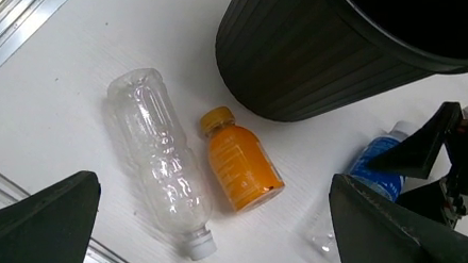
If the image is revealed gradually from the bottom up, which of the blue label at x=389, y=183 or the white cap at x=200, y=247 appears last?
Answer: the blue label
From the camera's view, which way should the blue label at x=389, y=183 not be slid if it is meant to get closer to the white cap at x=200, y=247 sideways: left or right?
Answer: right
Suppose a robot labels objects in order along a horizontal pass, and the blue label at x=389, y=183 gets an earlier label than the white cap at x=200, y=247. Did it start at the right or left?
Answer: right
